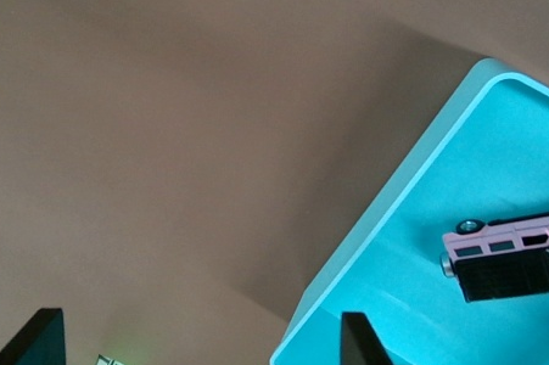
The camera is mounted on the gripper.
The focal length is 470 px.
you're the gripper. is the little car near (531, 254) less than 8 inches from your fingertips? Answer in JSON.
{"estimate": false}
